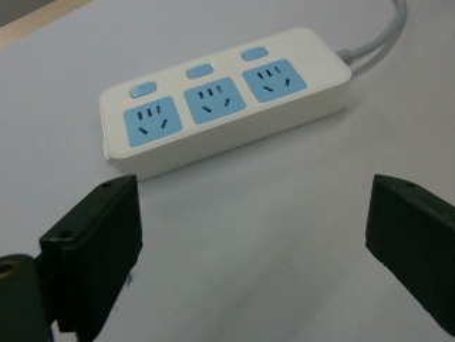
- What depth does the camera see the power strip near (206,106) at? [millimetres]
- Estimated at 199 mm.
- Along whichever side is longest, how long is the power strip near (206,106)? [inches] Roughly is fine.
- That's around 7 in.
